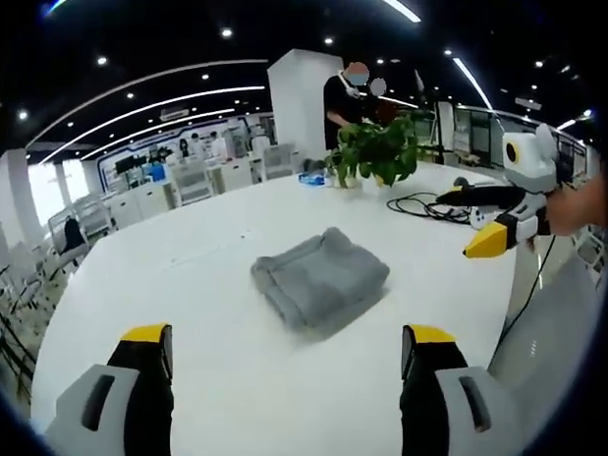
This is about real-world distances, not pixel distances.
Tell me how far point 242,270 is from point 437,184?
98.5 cm

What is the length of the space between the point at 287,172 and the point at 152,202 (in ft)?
6.194

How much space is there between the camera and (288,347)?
0.791 ft

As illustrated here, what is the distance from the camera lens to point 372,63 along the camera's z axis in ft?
10.163

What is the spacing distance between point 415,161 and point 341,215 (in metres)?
0.332

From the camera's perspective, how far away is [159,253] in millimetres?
509

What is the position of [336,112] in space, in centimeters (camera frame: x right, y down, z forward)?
(28.4, -98.3, 157.0)

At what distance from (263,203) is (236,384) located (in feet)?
2.222

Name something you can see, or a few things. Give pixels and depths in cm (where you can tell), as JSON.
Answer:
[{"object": "white table", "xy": [175, 259], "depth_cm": 46.7}, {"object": "black cable", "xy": [428, 204]}, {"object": "potted green plant", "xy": [377, 151], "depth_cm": 65.3}, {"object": "person", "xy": [351, 97]}, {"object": "grey towel", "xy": [320, 277], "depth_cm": 32.3}]

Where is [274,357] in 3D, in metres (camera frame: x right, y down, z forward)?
(-0.036, 0.165, 0.228)

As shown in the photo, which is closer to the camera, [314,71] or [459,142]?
[314,71]

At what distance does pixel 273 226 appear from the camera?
0.594 metres

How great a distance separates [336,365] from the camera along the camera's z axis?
21.1 centimetres

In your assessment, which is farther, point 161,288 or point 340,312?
point 161,288

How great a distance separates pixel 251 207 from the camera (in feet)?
2.540

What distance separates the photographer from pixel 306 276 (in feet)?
1.078

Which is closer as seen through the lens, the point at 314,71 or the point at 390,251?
the point at 390,251

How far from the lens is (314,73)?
111.90 inches
